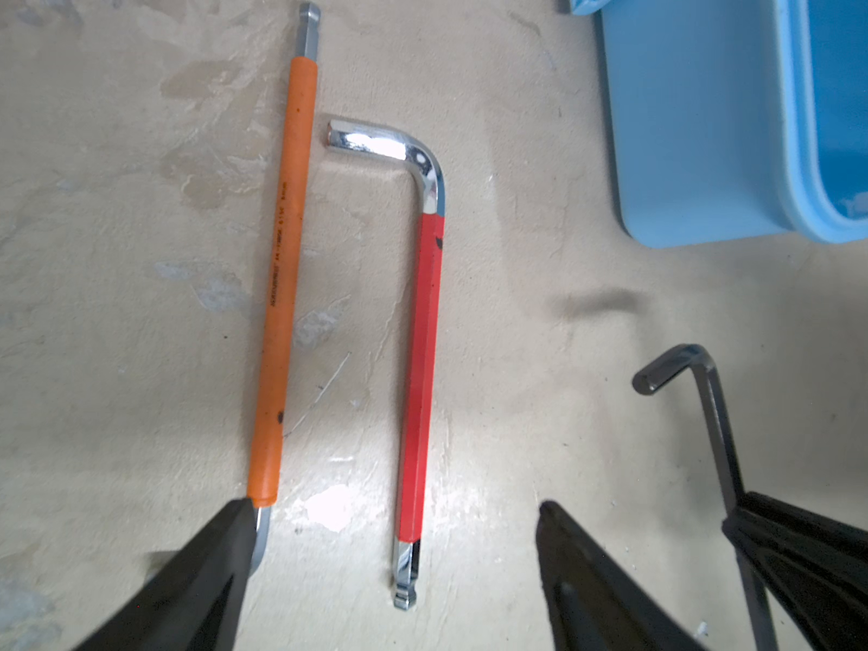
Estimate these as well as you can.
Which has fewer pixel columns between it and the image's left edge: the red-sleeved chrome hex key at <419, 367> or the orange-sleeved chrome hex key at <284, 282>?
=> the orange-sleeved chrome hex key
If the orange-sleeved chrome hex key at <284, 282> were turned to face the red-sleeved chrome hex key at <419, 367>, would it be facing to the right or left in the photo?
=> right
